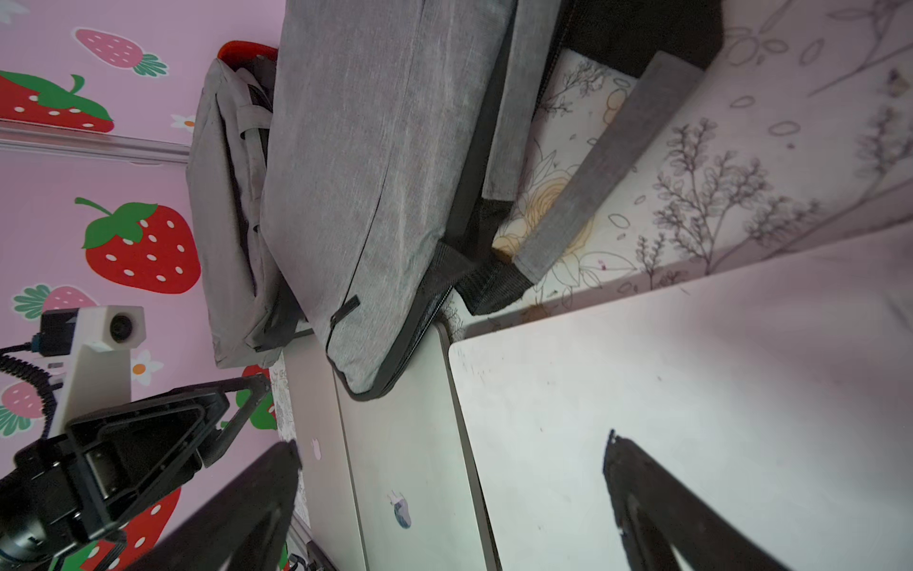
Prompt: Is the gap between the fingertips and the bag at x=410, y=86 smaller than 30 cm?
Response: yes

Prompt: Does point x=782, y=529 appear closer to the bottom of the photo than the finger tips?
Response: yes

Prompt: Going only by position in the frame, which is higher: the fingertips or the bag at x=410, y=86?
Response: the bag at x=410, y=86

